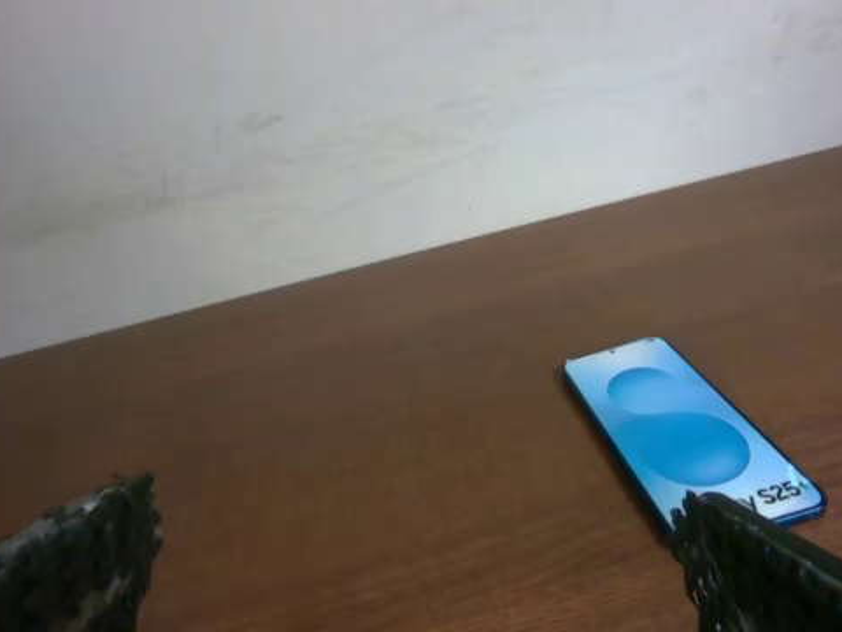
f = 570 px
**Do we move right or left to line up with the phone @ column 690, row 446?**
Right

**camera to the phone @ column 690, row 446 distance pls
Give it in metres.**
0.310 metres

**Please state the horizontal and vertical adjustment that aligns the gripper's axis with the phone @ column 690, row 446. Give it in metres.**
Right by 0.144 metres and down by 0.128 metres

